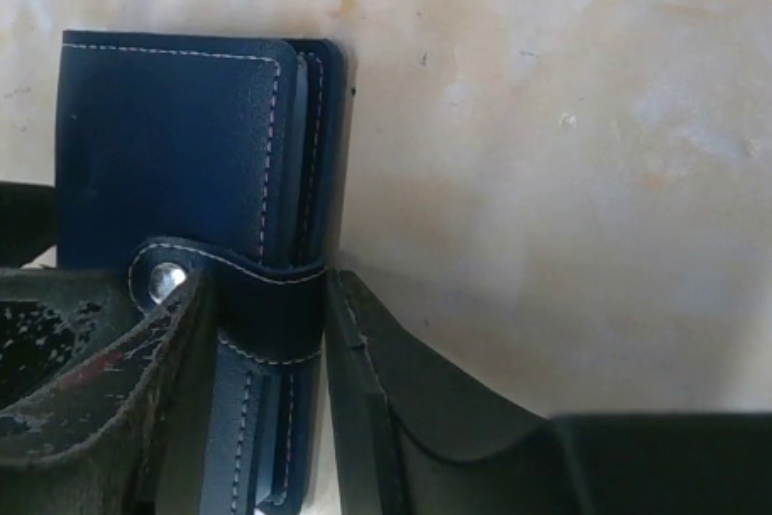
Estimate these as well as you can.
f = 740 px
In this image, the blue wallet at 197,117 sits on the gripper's left.
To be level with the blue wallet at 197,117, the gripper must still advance 2.9 centimetres.
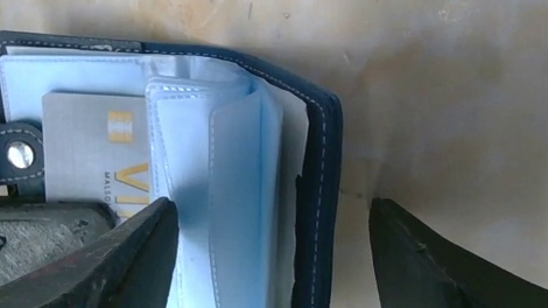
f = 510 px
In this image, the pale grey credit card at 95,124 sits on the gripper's left.
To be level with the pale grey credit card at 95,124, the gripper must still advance 3.0 centimetres.
